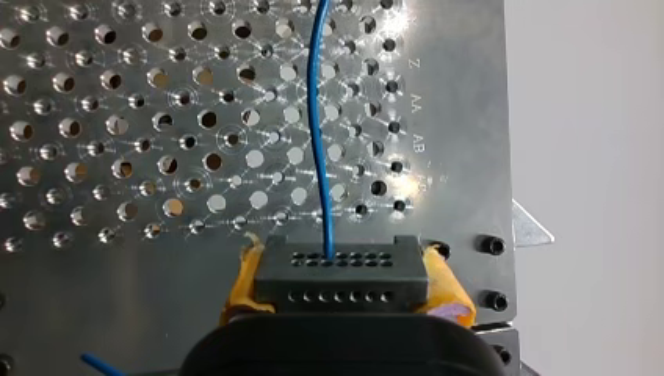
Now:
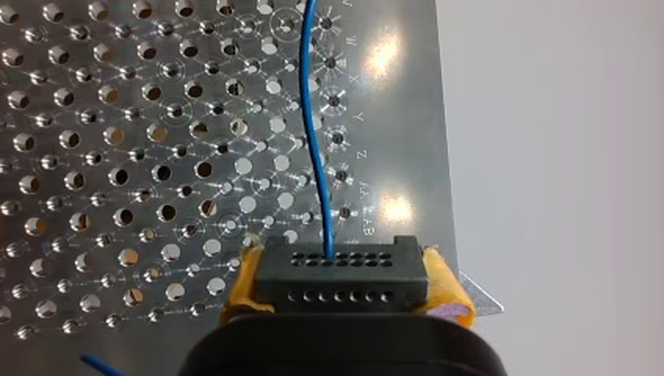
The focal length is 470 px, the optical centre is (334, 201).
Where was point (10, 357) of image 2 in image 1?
[43, 266]
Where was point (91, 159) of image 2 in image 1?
[128, 57]
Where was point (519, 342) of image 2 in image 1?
[568, 274]
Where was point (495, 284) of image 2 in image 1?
[546, 213]
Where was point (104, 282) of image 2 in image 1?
[142, 190]
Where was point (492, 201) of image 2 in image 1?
[548, 124]
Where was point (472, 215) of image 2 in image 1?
[525, 138]
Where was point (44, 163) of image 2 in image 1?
[79, 60]
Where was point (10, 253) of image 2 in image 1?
[43, 155]
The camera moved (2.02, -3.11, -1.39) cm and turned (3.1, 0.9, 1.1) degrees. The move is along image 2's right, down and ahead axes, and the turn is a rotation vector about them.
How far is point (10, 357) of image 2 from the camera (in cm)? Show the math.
Same point in image 1: (43, 266)
Lens distortion: small
Without the rotation = (43, 266) rotated by (-3.1, -0.9, -1.1) degrees = (31, 299)
Shift in y = 299 − 357 = -58 px
Pixels from centre = 299 − 201 = 98 px
Depth = (focal length × move down − pixels from centre × move ahead) / shift = (470 × (-3.11) − 98 × (-1.39)) / (-58) = (-1461.7 − (-136.22)) / (-58) = -1325.48 / (-58) = 22.9 cm
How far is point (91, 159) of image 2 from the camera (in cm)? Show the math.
Same point in image 1: (128, 57)
Lens distortion: small
Without the rotation = (128, 57) rotated by (-3.1, -0.9, -1.1) degrees = (120, 87)
Shift in y = 87 − 159 = -72 px
Pixels from centre = 87 − 201 = -114 px
Depth = (focal length × move down − pixels from centre × move ahead) / shift = (470 × (-3.11) − (-114) × (-1.39)) / (-72) = (-1461.7 − 158.46) / (-72) = -1620.16 / (-72) = 22.5 cm
